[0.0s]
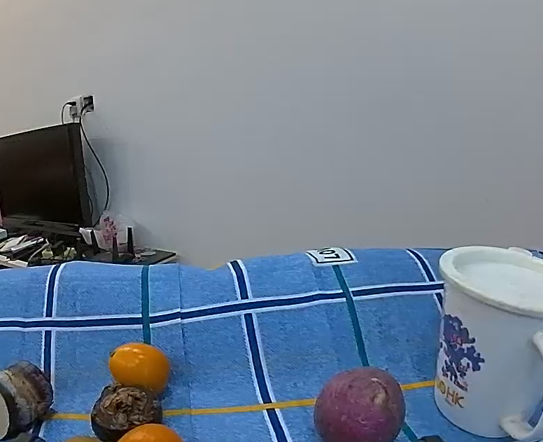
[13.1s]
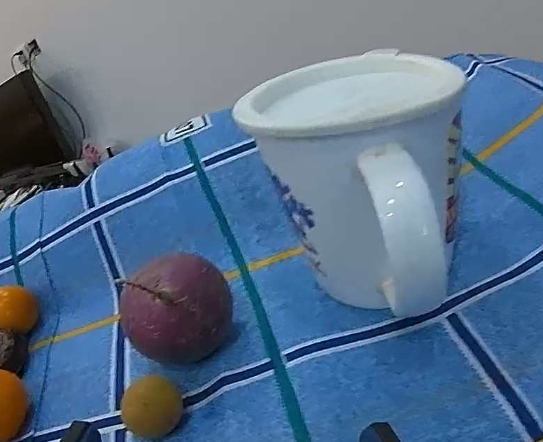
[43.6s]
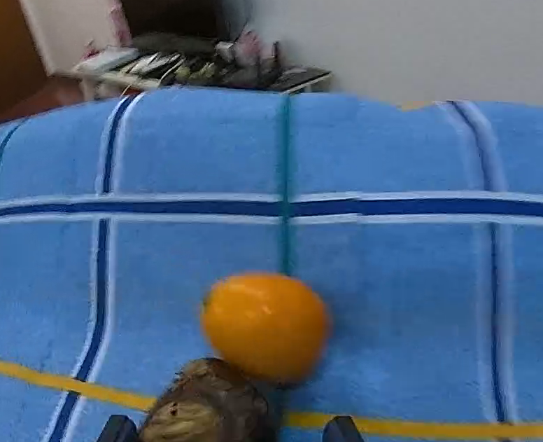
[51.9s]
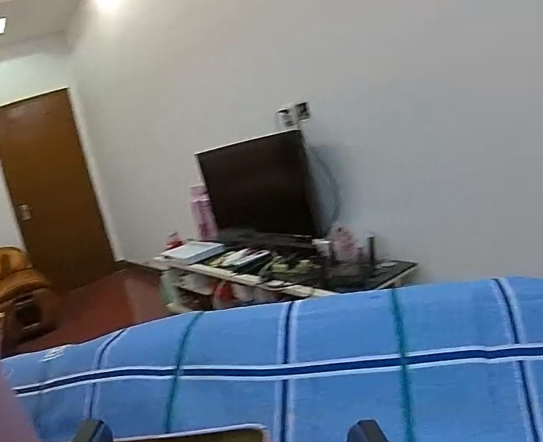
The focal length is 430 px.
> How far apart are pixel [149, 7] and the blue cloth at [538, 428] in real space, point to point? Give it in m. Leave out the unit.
2.923
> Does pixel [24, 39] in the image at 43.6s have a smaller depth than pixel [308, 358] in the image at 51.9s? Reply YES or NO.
NO
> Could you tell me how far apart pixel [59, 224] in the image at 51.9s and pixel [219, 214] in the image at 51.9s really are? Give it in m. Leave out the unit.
2.504
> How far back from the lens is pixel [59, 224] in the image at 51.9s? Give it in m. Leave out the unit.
3.937
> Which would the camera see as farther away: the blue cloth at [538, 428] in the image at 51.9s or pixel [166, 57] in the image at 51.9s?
pixel [166, 57] in the image at 51.9s
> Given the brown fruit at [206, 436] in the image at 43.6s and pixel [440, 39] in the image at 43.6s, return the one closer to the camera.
brown fruit at [206, 436] in the image at 43.6s
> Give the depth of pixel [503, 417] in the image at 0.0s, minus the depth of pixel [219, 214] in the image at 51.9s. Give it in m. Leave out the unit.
-2.014
